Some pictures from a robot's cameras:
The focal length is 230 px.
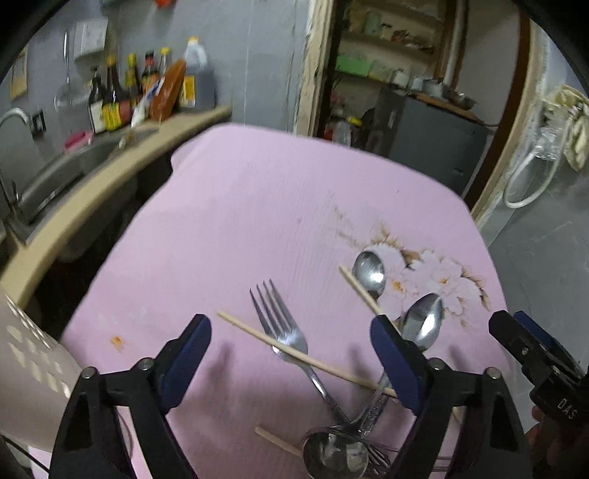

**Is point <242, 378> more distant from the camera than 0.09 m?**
yes

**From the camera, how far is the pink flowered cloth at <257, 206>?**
approximately 0.257 m

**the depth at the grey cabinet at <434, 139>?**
approximately 0.777 m

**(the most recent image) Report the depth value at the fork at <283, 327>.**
approximately 0.169 m

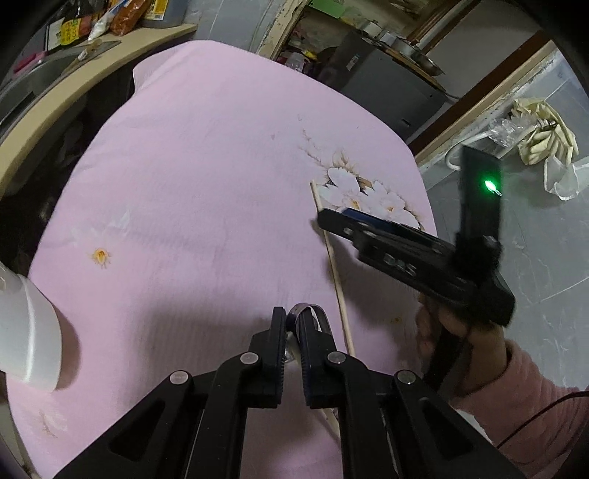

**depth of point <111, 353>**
approximately 0.104 m

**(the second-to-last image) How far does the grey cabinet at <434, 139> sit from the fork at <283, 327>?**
approximately 1.070 m

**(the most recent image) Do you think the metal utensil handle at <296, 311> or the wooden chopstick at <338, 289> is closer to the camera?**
the metal utensil handle

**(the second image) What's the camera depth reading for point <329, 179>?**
approximately 0.256 m

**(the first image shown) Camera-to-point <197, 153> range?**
approximately 0.294 m

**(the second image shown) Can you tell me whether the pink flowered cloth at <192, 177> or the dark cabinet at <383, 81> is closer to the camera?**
the pink flowered cloth

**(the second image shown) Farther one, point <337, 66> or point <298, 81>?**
point <337, 66>

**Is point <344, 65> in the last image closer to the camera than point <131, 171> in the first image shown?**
no

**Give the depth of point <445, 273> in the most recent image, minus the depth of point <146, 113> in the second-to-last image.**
-0.377 m

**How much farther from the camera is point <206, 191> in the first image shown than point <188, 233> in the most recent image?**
0.099 m

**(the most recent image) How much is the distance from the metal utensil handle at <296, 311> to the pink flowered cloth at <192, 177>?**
approximately 0.147 m

